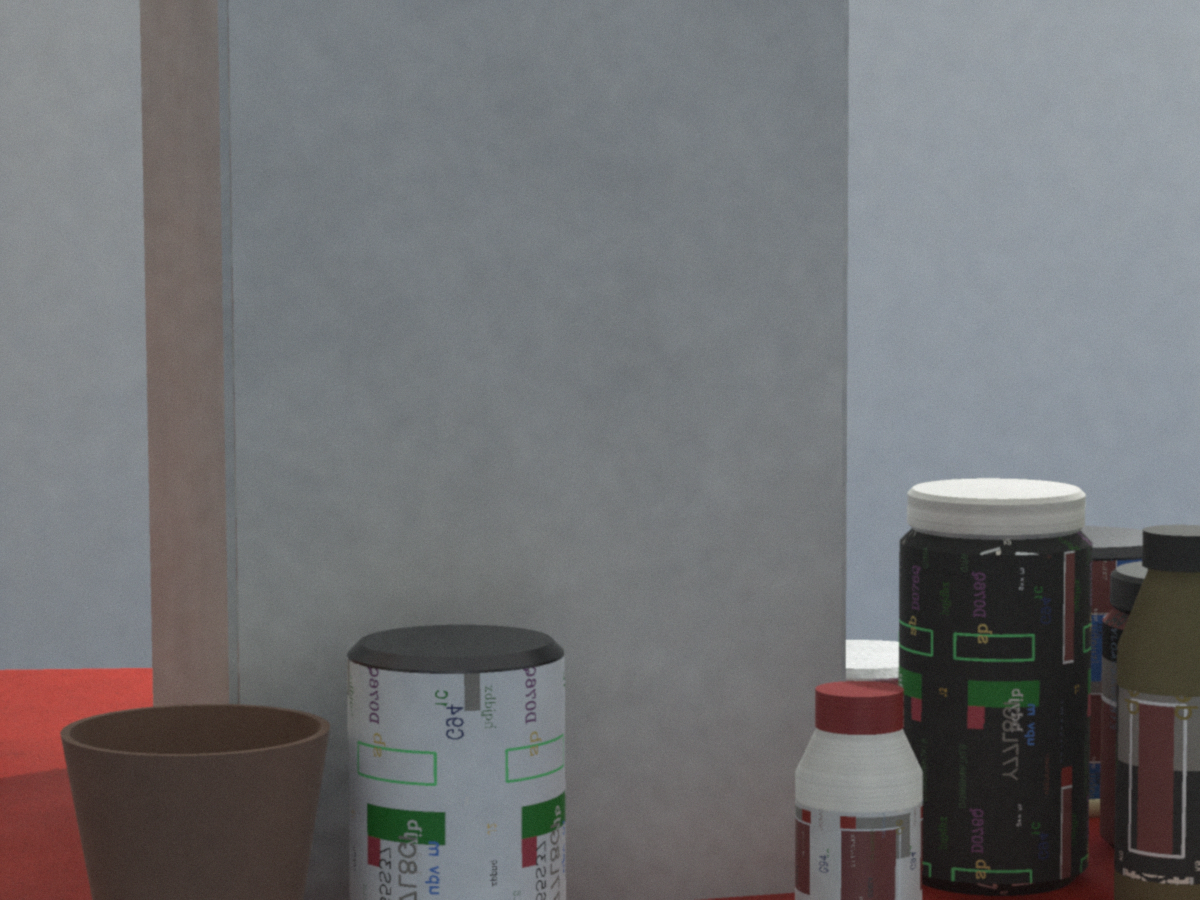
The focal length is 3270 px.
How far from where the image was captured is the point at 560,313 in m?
1.166

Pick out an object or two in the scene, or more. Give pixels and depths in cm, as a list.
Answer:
- jar [998,681]: 119.1 cm

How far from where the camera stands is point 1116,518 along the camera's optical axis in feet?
15.069

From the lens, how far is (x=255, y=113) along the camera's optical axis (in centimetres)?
112.9

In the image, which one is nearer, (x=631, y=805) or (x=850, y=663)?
(x=631, y=805)

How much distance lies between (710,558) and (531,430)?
0.083 meters

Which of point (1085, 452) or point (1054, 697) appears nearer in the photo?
point (1054, 697)

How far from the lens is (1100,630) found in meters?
1.333

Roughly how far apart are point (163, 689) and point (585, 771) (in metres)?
0.218

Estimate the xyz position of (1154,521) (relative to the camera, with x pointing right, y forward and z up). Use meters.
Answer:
(0.777, 4.581, -0.100)

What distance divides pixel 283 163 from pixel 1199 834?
1.312ft

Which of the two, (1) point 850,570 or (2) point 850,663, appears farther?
(1) point 850,570

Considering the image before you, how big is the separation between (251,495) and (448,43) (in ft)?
0.566

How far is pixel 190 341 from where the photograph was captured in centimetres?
121.5

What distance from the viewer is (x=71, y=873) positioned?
49.08 inches

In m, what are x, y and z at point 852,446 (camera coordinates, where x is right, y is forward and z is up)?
(0.361, 4.670, 0.005)

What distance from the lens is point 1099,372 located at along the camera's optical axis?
4577 millimetres

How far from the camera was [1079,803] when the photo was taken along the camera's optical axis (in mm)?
1212
